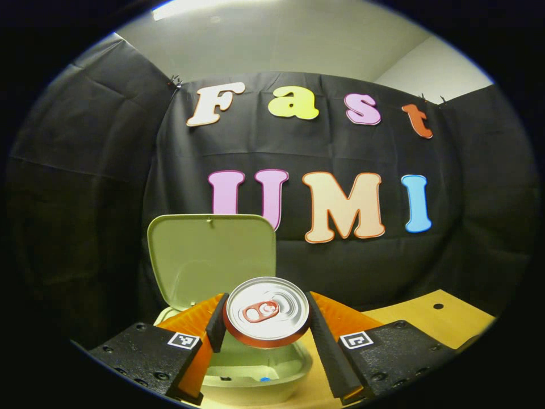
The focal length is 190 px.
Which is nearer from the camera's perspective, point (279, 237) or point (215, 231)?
point (215, 231)

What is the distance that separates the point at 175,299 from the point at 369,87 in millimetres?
1244

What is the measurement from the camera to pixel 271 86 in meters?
0.719

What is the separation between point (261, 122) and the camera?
28.30 inches

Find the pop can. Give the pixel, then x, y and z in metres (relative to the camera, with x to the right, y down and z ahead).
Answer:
[266, 311], at (-0.004, 0.079, 0.098)

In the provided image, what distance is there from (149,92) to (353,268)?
4.313 ft

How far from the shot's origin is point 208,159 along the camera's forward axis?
2.346 feet

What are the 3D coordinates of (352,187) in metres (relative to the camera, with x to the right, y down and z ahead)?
(0.322, -0.079, 0.666)

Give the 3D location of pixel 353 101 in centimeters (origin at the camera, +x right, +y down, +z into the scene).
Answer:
(40.6, -57.8, 68.6)

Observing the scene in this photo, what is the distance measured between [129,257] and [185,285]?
61.8 centimetres

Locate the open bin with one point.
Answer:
[253,372]

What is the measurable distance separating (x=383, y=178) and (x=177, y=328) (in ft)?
2.715

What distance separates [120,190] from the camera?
0.539 m

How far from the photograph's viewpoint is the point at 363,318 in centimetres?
7.7

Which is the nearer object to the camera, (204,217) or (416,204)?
(204,217)

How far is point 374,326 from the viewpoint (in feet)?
0.216

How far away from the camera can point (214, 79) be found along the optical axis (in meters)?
0.740

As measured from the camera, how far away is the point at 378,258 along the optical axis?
0.621 metres
